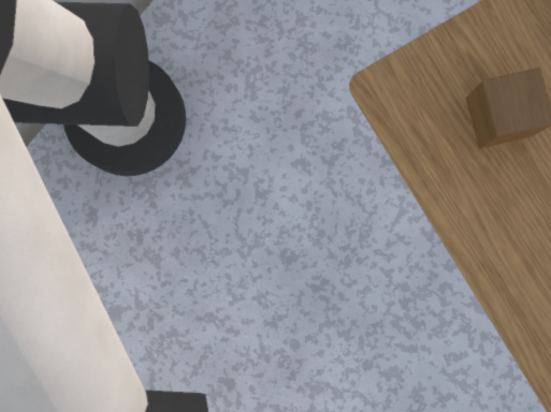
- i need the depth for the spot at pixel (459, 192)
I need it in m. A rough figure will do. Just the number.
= 0.59
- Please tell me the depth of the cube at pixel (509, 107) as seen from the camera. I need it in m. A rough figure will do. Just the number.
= 0.54
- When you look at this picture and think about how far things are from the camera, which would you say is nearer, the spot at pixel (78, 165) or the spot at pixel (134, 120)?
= spot at pixel (134, 120)
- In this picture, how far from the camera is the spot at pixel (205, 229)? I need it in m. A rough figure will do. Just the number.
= 0.59
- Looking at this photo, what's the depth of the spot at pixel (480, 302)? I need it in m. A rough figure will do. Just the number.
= 0.57
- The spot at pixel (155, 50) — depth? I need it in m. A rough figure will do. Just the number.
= 0.62
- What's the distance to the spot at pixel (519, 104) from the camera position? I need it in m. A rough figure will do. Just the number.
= 0.54
